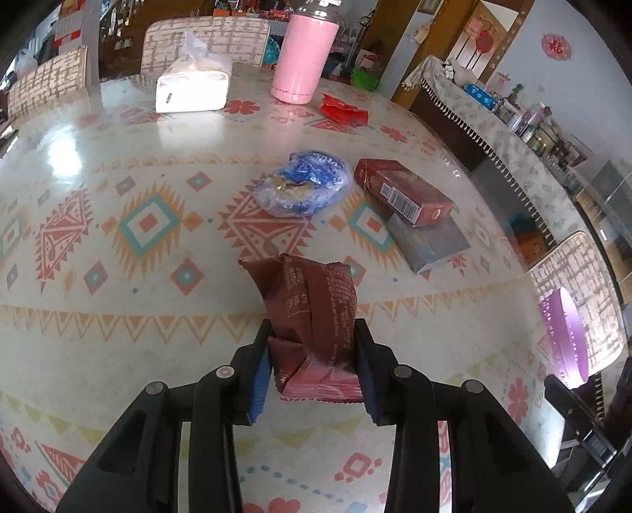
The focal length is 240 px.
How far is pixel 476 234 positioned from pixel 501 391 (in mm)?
200

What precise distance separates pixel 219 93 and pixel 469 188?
41.2 centimetres

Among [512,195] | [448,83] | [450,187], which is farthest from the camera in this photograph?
[512,195]

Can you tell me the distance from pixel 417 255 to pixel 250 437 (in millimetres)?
176

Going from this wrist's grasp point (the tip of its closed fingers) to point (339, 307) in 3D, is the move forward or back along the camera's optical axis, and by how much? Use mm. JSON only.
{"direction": "back", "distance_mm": 23}

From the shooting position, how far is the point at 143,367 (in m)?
0.10

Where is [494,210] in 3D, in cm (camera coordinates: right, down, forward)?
(32.5, -9.4, 34.3)

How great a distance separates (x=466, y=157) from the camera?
1.08 meters

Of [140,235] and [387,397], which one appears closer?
[387,397]

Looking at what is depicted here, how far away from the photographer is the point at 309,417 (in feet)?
0.38

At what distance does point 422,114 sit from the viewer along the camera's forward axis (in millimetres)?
1228

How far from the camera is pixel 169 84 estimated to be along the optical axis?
0.19 m

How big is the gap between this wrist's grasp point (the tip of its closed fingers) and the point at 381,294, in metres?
0.07

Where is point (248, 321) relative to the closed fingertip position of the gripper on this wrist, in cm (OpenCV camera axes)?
(-3.8, -0.1, 0.5)

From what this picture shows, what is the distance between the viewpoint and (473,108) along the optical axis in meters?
0.87

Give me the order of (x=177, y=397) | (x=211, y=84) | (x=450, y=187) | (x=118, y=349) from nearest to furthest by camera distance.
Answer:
(x=177, y=397) → (x=118, y=349) → (x=211, y=84) → (x=450, y=187)

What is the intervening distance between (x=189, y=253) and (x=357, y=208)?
0.15m

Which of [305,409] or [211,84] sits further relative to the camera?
[211,84]

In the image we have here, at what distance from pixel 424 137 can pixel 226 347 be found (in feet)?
1.63

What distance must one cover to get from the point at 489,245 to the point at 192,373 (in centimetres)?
35.4

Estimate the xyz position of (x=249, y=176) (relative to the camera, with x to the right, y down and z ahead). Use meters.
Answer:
(-0.058, -0.076, 0.199)

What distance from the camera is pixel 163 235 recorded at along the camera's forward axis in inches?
5.74

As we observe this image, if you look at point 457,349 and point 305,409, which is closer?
point 305,409

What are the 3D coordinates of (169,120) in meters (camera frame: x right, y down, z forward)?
(-0.176, -0.172, 0.219)

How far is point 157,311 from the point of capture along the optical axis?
12.0cm

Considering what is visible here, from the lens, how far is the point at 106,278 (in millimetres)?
117

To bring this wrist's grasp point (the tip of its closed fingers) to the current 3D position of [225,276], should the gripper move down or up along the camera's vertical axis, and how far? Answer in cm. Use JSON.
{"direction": "up", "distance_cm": 2.6}
